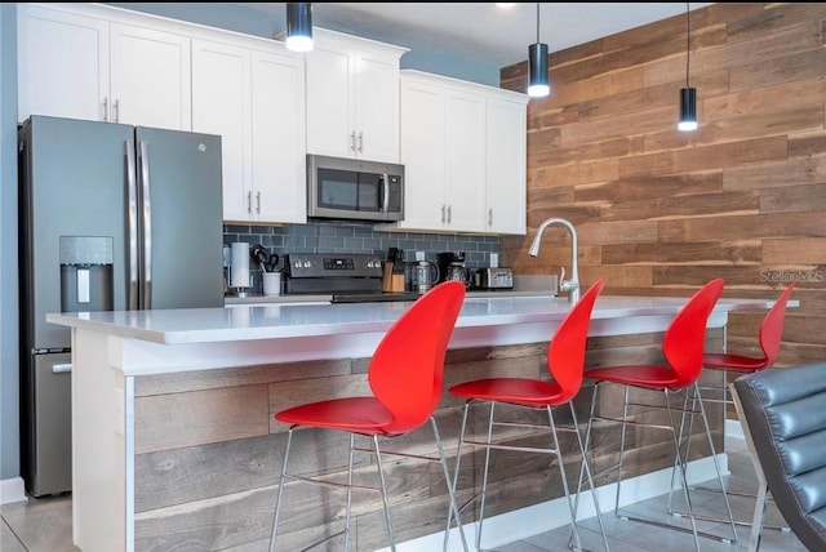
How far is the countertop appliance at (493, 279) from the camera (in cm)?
562.9
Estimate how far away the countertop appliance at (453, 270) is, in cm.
552.0
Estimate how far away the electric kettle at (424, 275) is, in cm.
531.6
